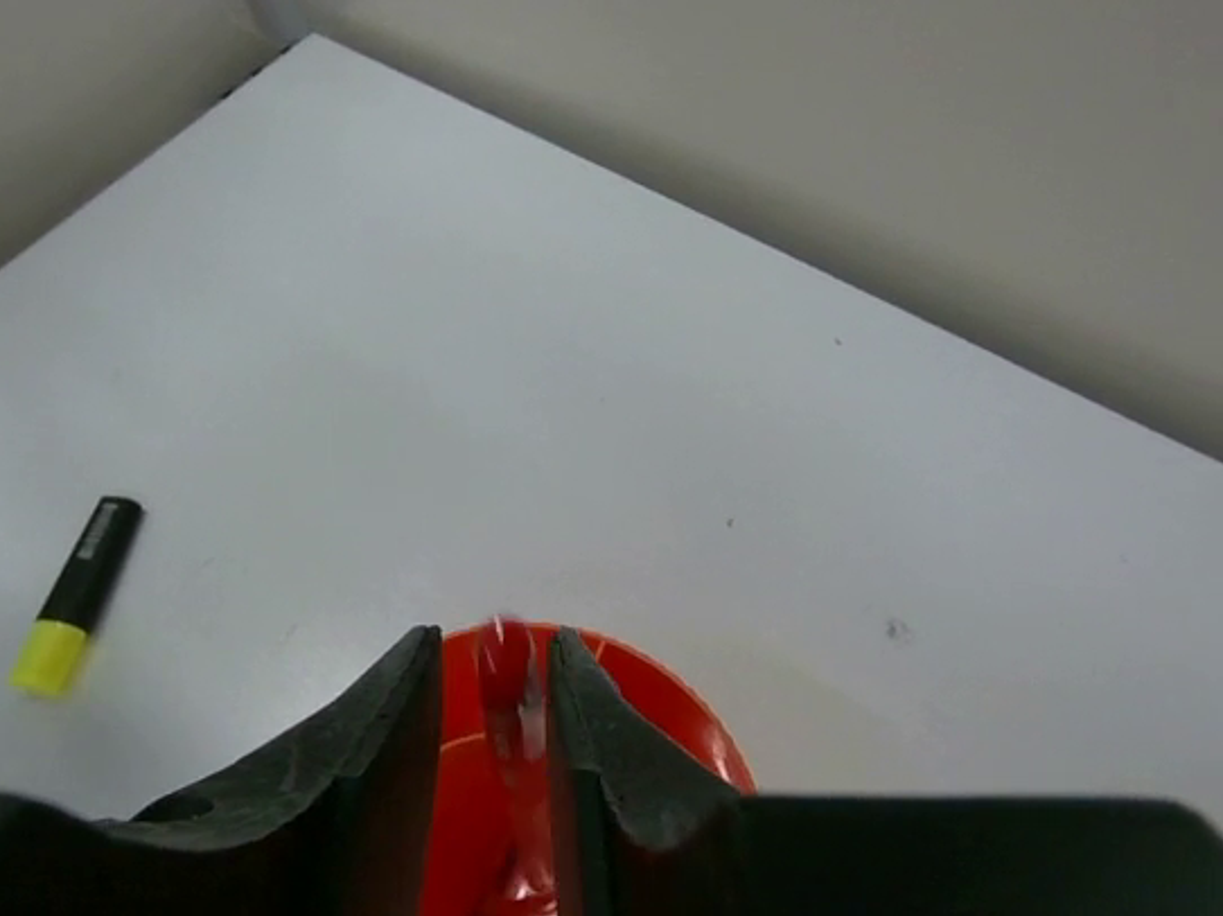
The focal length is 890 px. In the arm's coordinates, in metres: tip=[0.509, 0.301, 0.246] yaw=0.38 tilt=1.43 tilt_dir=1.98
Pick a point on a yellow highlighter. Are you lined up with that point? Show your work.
Yellow highlighter: pixel (66, 621)
Spot straight below the gripper: (617, 892)
Offset right in the picture: about -0.255 m
Offset up in the picture: about 0.124 m
Picture right, in the arm's axes = (cos(yaw), sin(yaw)) = (cos(0.38), sin(0.38)) = (0.929, 0.371)
Picture up, in the arm's axes = (-sin(yaw), cos(yaw)) = (-0.371, 0.929)
Move = offset right * picture right + offset up * picture up = -0.255 * (0.929, 0.371) + 0.124 * (-0.371, 0.929) = (-0.283, 0.021) m
Goal = tip + move = (0.509, 0.301) + (-0.283, 0.021) = (0.226, 0.322) m
Length of the move = sqrt((-0.283)^2 + 0.021^2) = 0.284 m
Lined up (within 0.02 m)? 0.284 >= 0.02, so no
